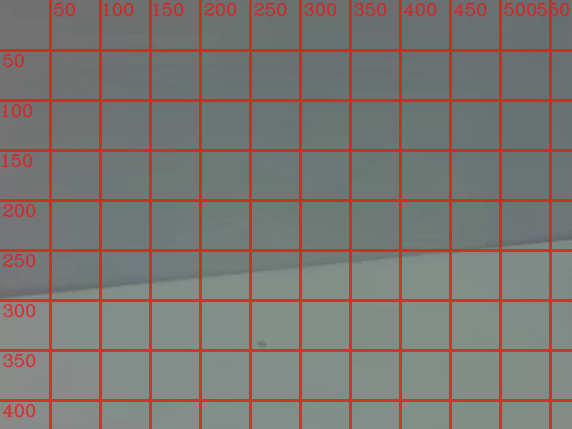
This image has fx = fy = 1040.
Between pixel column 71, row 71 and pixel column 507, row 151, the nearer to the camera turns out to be pixel column 71, row 71.
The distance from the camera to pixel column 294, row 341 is 35.9cm.
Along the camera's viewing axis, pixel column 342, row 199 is 38.7cm out.
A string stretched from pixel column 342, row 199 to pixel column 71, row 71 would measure 11.2cm.
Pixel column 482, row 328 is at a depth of 37.2cm.
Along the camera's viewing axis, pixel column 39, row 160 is 34.5cm out.
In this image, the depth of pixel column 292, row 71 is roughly 35.3cm.
